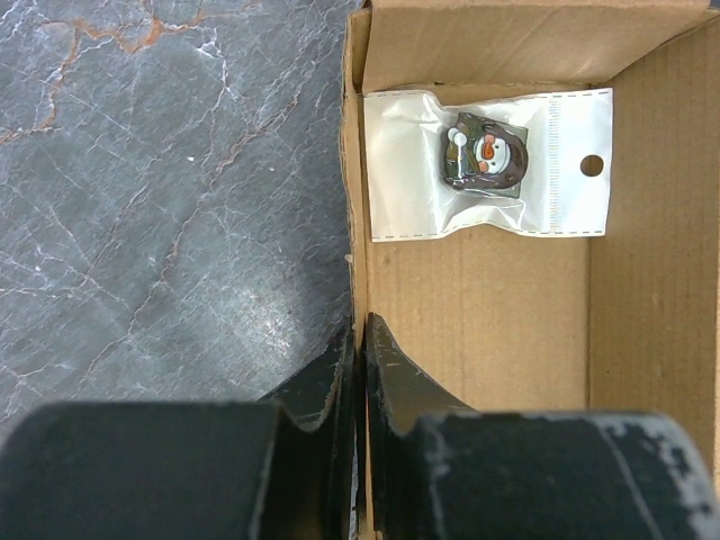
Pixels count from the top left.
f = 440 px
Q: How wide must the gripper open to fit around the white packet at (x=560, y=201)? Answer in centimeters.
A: It measures about 4.2 centimeters.
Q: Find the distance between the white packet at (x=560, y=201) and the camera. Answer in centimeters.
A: The depth is 15.5 centimeters.
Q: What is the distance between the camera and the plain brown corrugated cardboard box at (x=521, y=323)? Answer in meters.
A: It's 0.167 meters away.
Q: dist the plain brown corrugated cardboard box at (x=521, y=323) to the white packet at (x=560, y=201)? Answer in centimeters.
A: Straight line: 4.7 centimeters.
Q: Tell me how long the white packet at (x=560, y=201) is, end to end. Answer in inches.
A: I'd say 3.4 inches.
